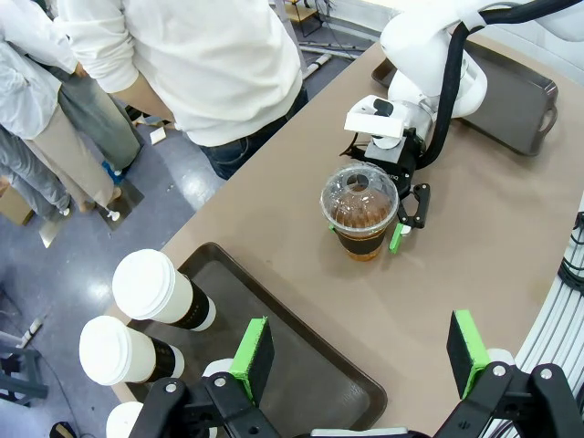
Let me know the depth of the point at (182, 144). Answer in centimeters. Around 203.8 centimeters
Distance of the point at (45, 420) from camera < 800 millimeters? Nope
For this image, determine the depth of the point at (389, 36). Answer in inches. Around 13.2 inches
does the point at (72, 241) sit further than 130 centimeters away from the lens Yep
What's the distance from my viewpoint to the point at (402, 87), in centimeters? Around 43.2 centimeters
